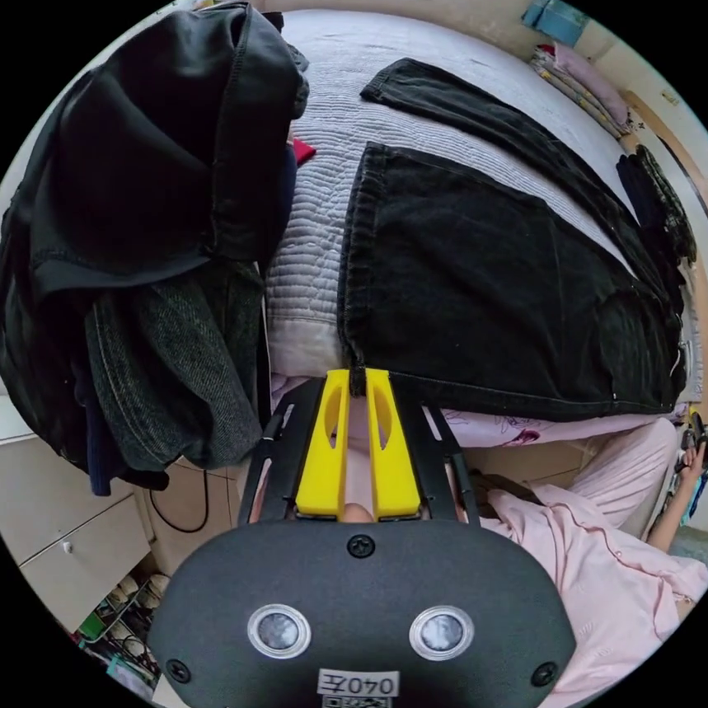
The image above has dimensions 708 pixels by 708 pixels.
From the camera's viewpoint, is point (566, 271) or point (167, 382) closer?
point (167, 382)

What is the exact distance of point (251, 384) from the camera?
194 mm

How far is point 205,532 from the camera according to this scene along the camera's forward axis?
0.69m

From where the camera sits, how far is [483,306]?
9.09 inches

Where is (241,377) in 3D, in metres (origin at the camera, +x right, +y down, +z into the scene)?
(-0.096, 0.019, 0.183)

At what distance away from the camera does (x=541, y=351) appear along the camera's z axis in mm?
236

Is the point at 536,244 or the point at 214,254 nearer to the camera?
the point at 214,254

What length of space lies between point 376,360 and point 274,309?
109mm

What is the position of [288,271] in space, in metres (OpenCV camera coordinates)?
(-0.064, -0.080, 0.214)

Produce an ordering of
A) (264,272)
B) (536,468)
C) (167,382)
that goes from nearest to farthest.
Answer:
(167,382) → (264,272) → (536,468)

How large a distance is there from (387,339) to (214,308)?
15.3 cm

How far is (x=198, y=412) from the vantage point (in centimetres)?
16.3

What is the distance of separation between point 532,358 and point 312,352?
0.26 metres

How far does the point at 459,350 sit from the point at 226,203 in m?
0.24

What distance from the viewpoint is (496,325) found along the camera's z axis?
0.23m

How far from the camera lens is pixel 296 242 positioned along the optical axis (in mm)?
216

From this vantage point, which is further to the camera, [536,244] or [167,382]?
[536,244]

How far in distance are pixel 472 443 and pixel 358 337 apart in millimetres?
198

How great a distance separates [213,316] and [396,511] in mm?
164

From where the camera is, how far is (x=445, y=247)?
0.751 ft

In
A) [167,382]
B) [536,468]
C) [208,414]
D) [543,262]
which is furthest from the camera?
[536,468]

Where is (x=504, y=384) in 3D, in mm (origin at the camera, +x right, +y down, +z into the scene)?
(171, 34, 229)

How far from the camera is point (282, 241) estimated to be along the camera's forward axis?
0.22m
